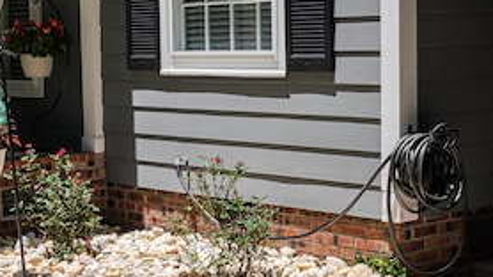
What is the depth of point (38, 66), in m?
7.24
